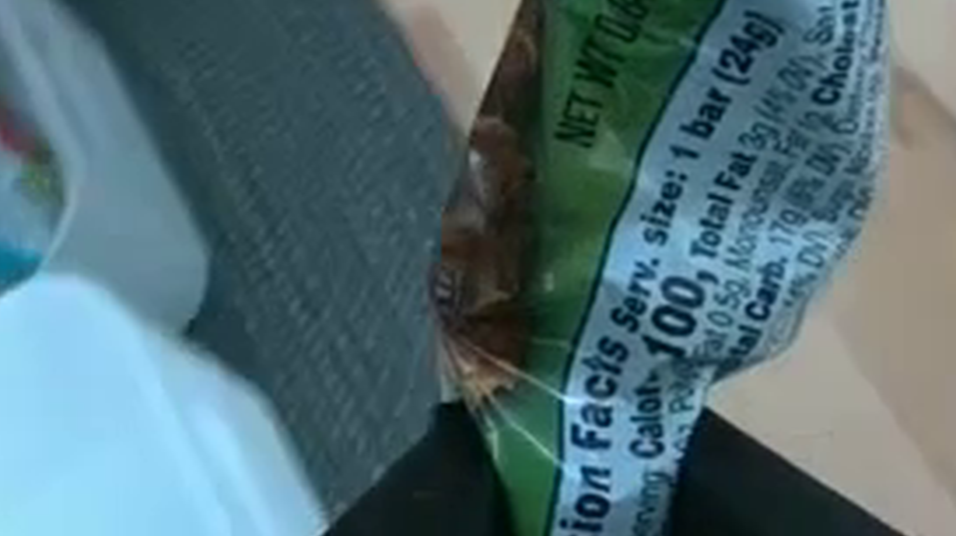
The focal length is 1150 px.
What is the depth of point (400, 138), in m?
0.346
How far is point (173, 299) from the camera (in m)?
0.330
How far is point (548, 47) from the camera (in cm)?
8.6
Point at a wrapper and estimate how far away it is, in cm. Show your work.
Location: (663, 190)
Edges: (441, 247), (740, 367)
Size in pixels = √((740 − 441)² + (367 − 247)²) = 322 px
Real size ≈ 2.6 cm
Depth = focal length × real size ÷ size in pixels = 1150 × 2.6 ÷ 322 = 9.3 cm
